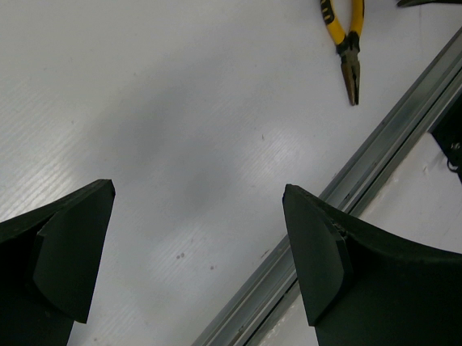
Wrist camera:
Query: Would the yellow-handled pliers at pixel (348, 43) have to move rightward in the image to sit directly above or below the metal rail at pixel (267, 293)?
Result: no
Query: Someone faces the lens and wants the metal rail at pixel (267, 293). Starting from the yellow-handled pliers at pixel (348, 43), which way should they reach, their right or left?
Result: right
